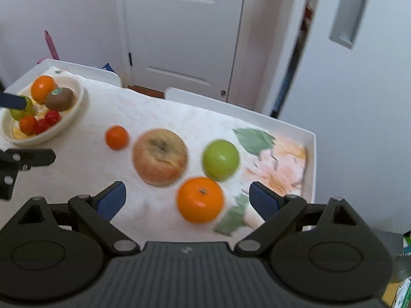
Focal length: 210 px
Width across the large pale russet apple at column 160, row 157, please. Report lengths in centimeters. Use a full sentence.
The true width of the large pale russet apple at column 160, row 157 is 6.8 centimetres.
